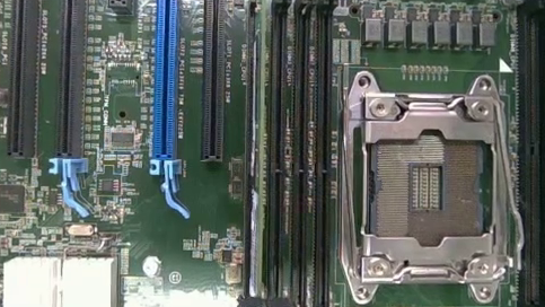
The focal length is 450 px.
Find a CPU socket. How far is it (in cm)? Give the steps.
Location: (429, 215)
Endpoints: (431, 94), (431, 282)
Size in pixels = 282 - 94 = 188 px
Real size: about 8.3 cm
Distance from the camera = focal length * real size / size in pixels = 450 * 8.3 / 188 = 19.9 cm
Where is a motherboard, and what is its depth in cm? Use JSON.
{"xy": [185, 93], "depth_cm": 19.6}
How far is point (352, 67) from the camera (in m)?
0.200
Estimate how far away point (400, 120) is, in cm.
19.5
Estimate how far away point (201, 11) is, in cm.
19.8
